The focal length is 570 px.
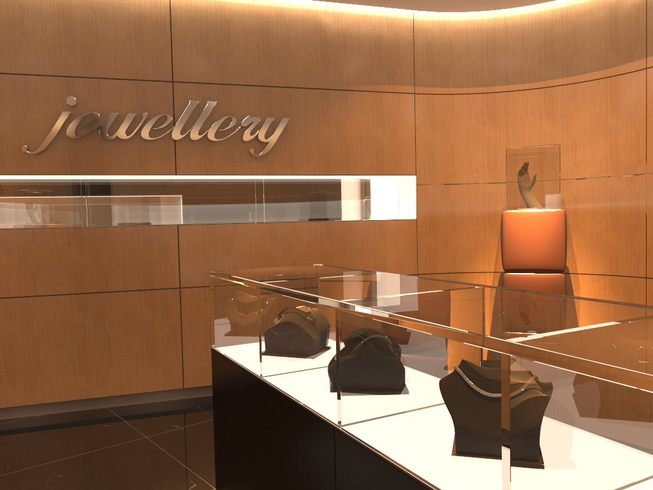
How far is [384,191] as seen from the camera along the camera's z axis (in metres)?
5.13

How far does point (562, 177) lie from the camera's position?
16.5 ft

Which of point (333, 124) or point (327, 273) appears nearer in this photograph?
point (327, 273)

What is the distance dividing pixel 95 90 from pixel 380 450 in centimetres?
390

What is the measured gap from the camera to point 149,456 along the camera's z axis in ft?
11.7

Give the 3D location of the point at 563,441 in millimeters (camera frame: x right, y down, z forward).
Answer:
(400, 332, 954)

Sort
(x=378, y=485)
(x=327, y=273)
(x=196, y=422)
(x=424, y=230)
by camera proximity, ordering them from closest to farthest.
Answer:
(x=378, y=485) → (x=327, y=273) → (x=196, y=422) → (x=424, y=230)

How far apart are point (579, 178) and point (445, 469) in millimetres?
4330

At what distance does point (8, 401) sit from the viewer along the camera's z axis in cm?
427

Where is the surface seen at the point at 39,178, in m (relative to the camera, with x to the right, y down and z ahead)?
(-2.17, -0.50, 4.28)

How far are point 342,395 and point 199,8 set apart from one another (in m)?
3.93

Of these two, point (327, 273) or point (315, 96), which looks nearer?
point (327, 273)

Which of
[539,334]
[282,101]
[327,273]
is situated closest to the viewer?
[539,334]

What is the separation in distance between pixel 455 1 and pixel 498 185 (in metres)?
1.67

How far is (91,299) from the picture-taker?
442 cm

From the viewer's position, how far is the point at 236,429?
247 centimetres

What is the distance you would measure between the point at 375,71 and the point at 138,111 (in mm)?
2076

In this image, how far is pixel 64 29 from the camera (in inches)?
169

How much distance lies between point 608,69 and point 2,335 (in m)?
5.27

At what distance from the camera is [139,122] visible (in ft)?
14.7

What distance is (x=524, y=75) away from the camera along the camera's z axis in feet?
16.9

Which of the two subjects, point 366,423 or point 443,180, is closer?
point 366,423

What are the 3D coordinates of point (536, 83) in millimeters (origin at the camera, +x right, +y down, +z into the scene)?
(1894, -1457, 5097)
